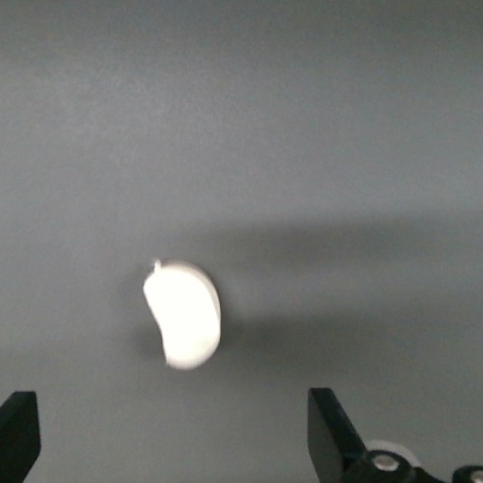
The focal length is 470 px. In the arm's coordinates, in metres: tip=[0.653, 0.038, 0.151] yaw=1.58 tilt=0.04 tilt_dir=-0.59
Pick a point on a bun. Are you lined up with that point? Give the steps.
Bun: pixel (185, 315)
Where the gripper would land: (193, 317)
Gap right in the image ≈ -0.005 m
Gap up in the image ≈ 0.002 m
Image right, in the arm's axes = (cos(yaw), sin(yaw)) = (cos(1.58), sin(1.58)) = (-0.009, 1.000)
Image up, in the arm's axes = (-sin(yaw), cos(yaw)) = (-1.000, -0.009)
Move = gap right · image right + gap up · image up = -0.005 · (-0.009, 1.000) + 0.002 · (-1.000, -0.009) = (-0.002, -0.005) m
Target = tip + move = (0.653, 0.038) + (-0.002, -0.005) = (0.651, 0.033) m
Length of the move = √((-0.002)² + (-0.005)²) = 0.005 m
Lined up (within 0.02 m)? 0.005 < 0.02, so yes
